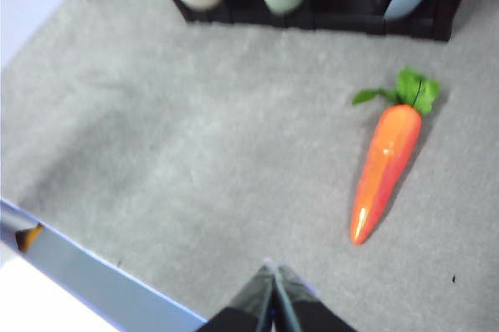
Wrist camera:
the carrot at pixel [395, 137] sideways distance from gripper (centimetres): 11.2 right
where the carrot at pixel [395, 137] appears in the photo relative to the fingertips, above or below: above
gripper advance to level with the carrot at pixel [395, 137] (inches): 9.1
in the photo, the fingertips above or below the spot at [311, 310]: above
